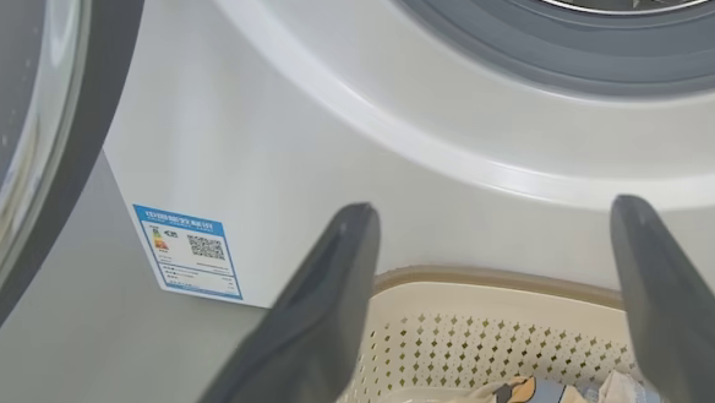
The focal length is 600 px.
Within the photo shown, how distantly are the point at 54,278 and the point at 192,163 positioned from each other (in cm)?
23.9

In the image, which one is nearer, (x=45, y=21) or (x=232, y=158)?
(x=45, y=21)

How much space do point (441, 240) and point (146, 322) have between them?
27.3 centimetres

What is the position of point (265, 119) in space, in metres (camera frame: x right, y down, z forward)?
(-0.052, -0.048, 0.374)

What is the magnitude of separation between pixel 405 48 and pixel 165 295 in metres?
0.349

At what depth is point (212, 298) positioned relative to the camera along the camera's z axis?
0.551m

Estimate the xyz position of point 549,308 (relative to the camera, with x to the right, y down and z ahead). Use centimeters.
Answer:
(13.7, 7.8, 43.2)

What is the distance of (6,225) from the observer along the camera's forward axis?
0.225 m

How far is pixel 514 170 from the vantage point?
0.370 meters

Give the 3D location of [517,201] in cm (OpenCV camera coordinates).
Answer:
(10.0, 0.2, 37.6)

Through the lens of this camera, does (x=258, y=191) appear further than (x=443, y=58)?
Yes

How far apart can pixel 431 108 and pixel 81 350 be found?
35.6cm

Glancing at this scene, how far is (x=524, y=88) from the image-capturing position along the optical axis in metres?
0.329

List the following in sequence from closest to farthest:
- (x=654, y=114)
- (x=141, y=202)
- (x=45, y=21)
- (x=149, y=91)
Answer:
1. (x=45, y=21)
2. (x=654, y=114)
3. (x=149, y=91)
4. (x=141, y=202)

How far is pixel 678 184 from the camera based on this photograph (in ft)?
1.132

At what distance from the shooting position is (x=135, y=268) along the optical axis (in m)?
0.597

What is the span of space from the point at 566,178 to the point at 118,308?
391mm

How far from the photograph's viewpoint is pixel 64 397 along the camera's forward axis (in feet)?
1.730

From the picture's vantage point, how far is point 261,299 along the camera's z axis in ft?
1.756

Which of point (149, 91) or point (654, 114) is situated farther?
point (149, 91)

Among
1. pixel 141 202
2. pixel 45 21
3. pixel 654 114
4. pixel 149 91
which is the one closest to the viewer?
pixel 45 21

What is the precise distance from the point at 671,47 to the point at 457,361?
0.294 m

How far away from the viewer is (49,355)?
54.7cm
